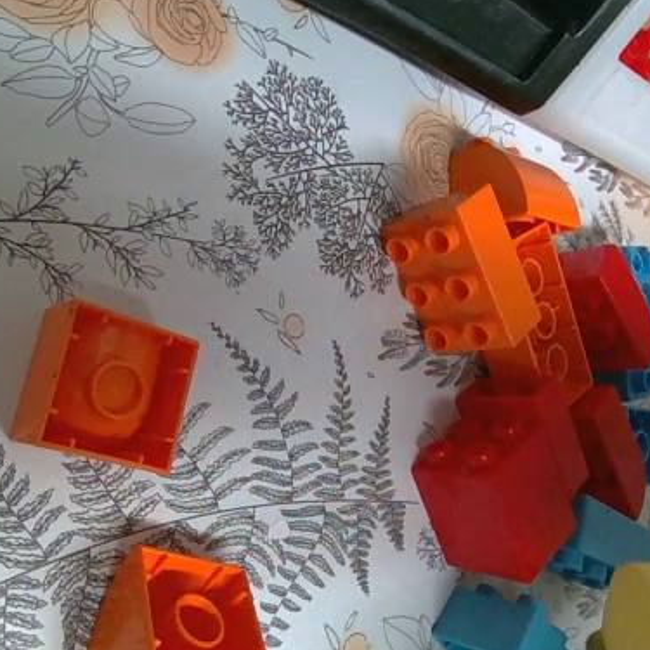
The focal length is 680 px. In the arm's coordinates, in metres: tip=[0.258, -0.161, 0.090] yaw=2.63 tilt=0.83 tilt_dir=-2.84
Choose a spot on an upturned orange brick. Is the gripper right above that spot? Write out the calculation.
Upturned orange brick: at (179, 645)
Spot straight below the gripper: (69, 532)
Error right in the picture ~ 0.015 m
Error up in the picture ~ -0.023 m
Picture right, in the arm's axes = (cos(yaw), sin(yaw)) = (cos(2.63), sin(2.63)) = (-0.872, 0.490)
Picture up, in the arm's axes = (-sin(yaw), cos(yaw)) = (-0.490, -0.872)
Move = error right * picture right + error up * picture up = 0.015 * (-0.872, 0.490) + (-0.023) * (-0.490, -0.872) = (-0.002, 0.027) m
Goal = tip + move = (0.258, -0.161) + (-0.002, 0.027) = (0.256, -0.134) m
Length of the move = sqrt((-0.002)**2 + 0.027**2) = 0.027 m
Lined up (within 0.02 m)? 0.027 >= 0.02, so no
